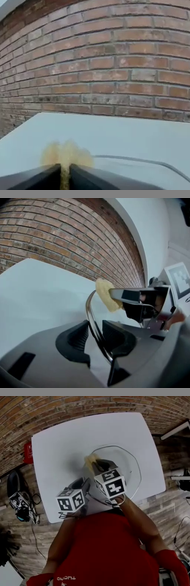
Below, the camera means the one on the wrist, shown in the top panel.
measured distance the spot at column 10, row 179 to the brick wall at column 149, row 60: 54.6 centimeters
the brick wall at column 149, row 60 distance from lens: 43.9 centimeters
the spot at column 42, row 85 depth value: 58.3 centimeters
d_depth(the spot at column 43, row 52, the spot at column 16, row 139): 26.5 centimeters
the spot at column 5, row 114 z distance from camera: 78.4 centimeters
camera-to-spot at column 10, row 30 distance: 51.8 centimeters
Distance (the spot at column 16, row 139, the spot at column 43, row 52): 49.4 centimeters
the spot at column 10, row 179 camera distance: 3.9 centimeters
